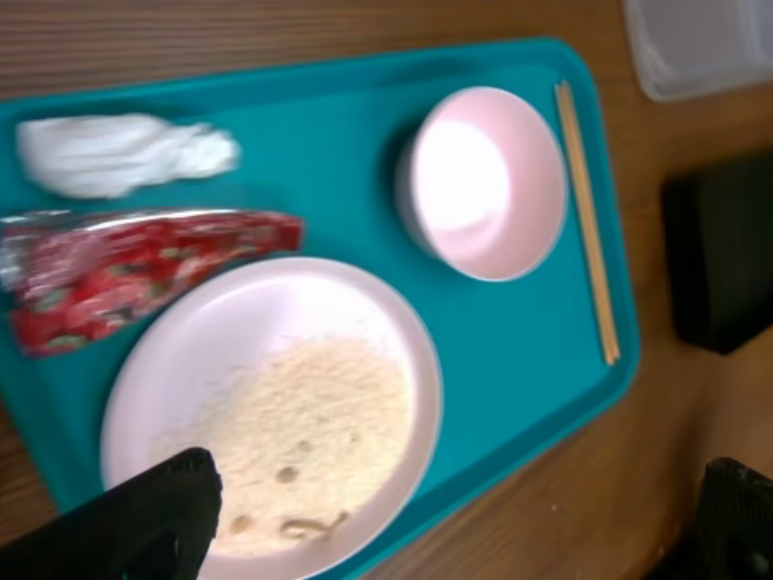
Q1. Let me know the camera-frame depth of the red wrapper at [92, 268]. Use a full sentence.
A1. Measured from the camera, the red wrapper at [92, 268] is 23.9 centimeters away.

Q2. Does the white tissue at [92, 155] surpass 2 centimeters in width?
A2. yes

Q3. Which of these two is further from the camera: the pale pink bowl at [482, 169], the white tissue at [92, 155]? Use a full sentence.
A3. Between the pale pink bowl at [482, 169] and the white tissue at [92, 155], the object deeper in the scene is the pale pink bowl.

